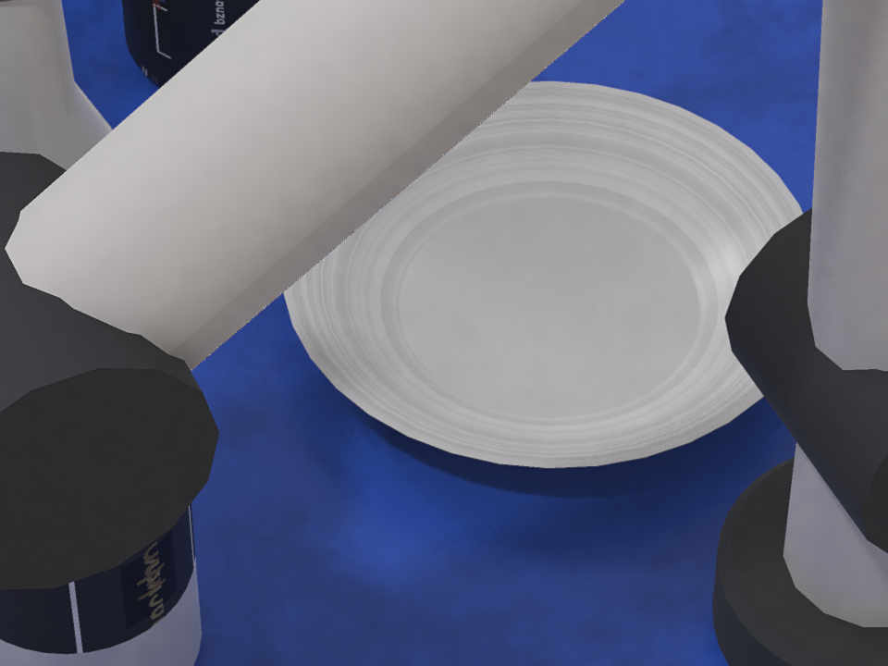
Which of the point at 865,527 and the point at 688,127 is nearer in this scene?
the point at 865,527

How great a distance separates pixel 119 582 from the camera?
1.026 m

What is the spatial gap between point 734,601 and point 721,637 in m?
0.023

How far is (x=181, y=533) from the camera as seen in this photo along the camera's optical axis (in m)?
1.042

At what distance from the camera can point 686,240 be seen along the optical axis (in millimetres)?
1213

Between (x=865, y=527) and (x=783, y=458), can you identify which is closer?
(x=865, y=527)

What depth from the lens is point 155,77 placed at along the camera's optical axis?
1267mm

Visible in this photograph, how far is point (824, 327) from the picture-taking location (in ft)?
3.220

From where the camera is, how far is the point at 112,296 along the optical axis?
2.714 ft

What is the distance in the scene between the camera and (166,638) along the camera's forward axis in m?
1.061

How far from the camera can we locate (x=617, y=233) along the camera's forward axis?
121.9 cm

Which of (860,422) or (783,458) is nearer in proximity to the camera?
(860,422)

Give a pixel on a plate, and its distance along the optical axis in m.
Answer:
(552, 284), 1.202 m

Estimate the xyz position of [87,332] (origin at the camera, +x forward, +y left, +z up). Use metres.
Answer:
(0.823, 0.086, 0.000)

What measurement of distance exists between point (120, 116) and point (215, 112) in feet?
1.483

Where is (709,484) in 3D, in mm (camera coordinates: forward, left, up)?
(1144, -89, -51)

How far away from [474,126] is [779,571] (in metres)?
0.293

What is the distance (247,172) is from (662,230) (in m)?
0.421
